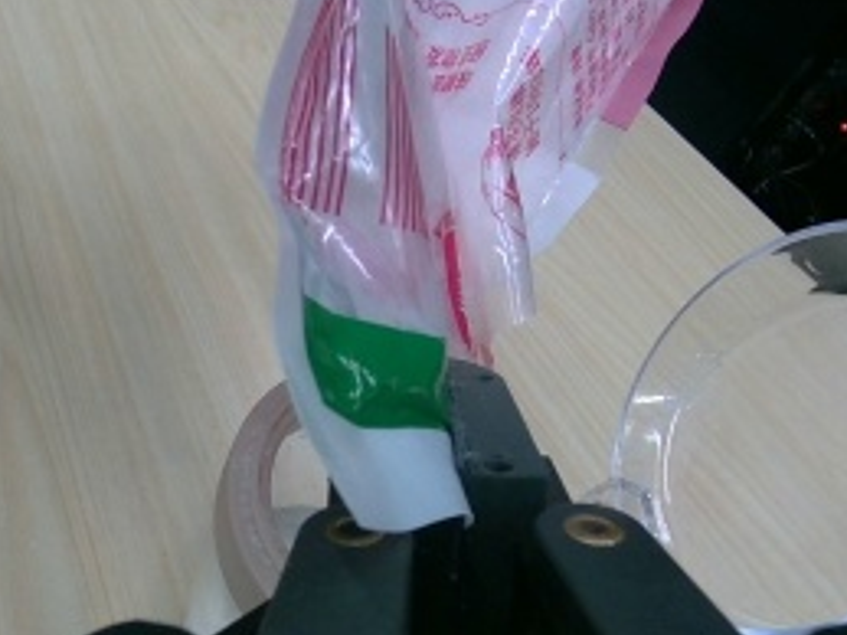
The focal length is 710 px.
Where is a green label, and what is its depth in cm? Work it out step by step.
Position in the image: (377, 364)
Edges: (376, 325), (376, 427)
Size in the image = 427 - 325 = 102 px
Real size ≈ 1.1 cm
Depth = focal length * real size / size in the image = 710 * 1.1 / 102 = 7.7 cm
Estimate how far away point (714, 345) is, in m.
0.158
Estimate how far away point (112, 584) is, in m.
0.219
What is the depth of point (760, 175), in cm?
179.0
